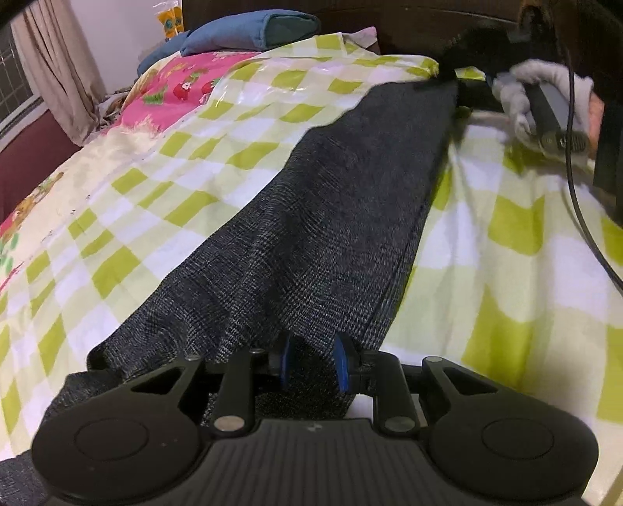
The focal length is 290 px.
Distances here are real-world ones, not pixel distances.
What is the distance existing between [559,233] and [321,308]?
17.0 centimetres

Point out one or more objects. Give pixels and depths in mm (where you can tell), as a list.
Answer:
- pants (334, 218): 205 mm
- pink printed cloth (176, 89): 542 mm
- blue pillow (250, 32): 461 mm
- green-checked sheet (505, 249): 176 mm
- black cable (571, 188)

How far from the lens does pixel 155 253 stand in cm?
25.4

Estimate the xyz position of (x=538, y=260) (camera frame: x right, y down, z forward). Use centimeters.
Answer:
(15.4, -0.6, 15.6)

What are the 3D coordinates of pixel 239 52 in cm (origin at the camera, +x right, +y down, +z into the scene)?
(-17.7, -51.2, 52.8)

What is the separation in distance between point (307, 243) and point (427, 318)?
3.58 inches

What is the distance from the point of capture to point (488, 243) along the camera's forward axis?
0.181m

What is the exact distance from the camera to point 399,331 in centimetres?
16.1

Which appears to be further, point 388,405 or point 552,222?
point 552,222

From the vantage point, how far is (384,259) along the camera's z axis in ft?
0.601

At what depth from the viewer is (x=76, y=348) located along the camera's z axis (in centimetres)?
19.1

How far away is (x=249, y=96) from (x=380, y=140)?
1.186 ft

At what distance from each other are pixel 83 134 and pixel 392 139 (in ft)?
6.548

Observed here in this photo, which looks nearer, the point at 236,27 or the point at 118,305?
the point at 118,305

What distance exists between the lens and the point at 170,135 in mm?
472

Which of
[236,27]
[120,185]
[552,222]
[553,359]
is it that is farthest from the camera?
[236,27]

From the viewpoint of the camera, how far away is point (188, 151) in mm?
418

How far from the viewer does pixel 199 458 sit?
0.155ft
